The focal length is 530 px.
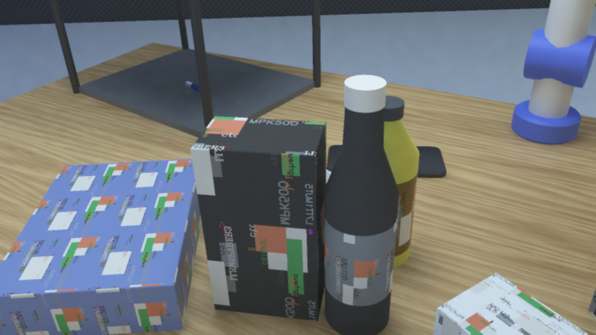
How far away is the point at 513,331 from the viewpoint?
0.37 m

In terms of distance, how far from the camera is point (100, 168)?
0.64 metres

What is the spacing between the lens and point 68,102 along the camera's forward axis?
0.96 m

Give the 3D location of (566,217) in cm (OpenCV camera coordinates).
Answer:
(31.4, 5.8, 61.7)

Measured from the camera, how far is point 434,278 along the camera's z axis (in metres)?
0.54

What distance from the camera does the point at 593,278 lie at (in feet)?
1.73

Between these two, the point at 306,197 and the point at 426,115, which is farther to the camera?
the point at 426,115

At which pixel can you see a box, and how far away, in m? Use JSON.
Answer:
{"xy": [263, 214], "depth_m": 0.437}

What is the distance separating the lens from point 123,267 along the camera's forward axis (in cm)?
48.0

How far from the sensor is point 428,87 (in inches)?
103.07

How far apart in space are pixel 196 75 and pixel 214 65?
0.201 feet

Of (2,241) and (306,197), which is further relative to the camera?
(2,241)

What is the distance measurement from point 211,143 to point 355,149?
0.12m

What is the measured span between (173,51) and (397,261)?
83.8 centimetres

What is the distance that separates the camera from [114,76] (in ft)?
3.40

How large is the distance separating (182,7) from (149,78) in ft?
0.67

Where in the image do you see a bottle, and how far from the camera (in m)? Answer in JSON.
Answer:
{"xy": [360, 216], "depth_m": 0.404}

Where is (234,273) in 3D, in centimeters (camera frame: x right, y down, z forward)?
(-5.7, 9.6, 47.7)

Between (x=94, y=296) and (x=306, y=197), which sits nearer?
(x=306, y=197)
